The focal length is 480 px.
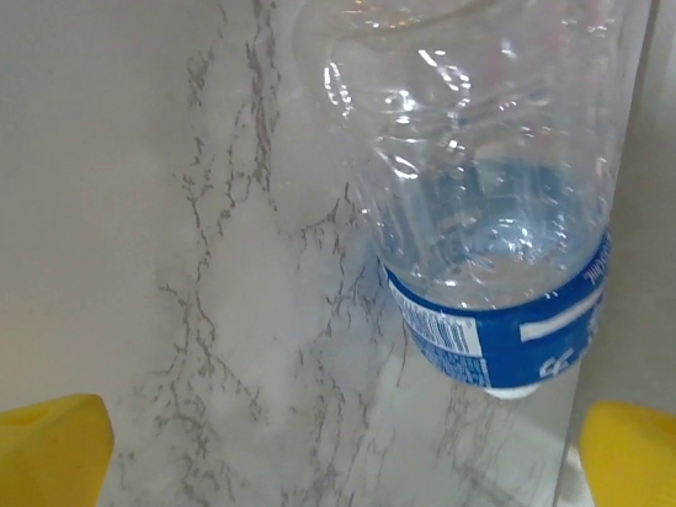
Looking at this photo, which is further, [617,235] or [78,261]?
[617,235]

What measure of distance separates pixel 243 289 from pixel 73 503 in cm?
6.2

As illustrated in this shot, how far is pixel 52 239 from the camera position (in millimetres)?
93

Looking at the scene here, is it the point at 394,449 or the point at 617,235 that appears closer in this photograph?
the point at 394,449

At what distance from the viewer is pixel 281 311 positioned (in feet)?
0.472

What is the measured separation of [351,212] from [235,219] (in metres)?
0.041

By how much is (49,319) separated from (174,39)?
0.204 feet

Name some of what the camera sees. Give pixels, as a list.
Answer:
- clear bottle [486, 196]

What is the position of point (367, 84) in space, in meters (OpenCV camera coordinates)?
(0.008, -0.047, 0.135)

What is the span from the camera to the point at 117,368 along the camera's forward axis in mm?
113

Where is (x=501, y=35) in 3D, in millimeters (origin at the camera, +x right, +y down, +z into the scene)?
(57, -76, 169)

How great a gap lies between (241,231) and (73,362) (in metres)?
0.049

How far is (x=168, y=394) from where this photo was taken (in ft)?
0.413

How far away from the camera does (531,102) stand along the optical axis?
19.8 centimetres

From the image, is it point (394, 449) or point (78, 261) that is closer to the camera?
point (78, 261)

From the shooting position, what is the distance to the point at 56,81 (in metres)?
0.085

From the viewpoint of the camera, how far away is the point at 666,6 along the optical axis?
262 millimetres

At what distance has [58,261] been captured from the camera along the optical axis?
9.6 centimetres
